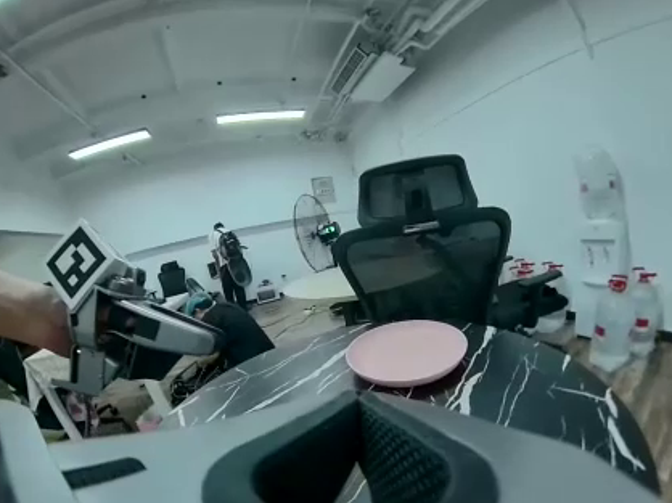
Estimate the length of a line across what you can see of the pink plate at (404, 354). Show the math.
Physical size ≈ 23.7 cm
Edges: (348, 361), (466, 346)
Apparent size = √((466 - 348)² + (361 - 346)²) = 119 px
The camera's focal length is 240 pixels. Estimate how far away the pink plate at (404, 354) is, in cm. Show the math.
Depth = focal length · physical size / apparent size = 240 · 23.7 / 119 = 47.8 cm
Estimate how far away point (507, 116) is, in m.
1.748
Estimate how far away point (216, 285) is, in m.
4.211
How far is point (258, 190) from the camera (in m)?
4.256
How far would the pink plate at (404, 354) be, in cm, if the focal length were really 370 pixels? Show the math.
Depth = focal length · physical size / apparent size = 370 · 23.7 / 119 = 73.7 cm
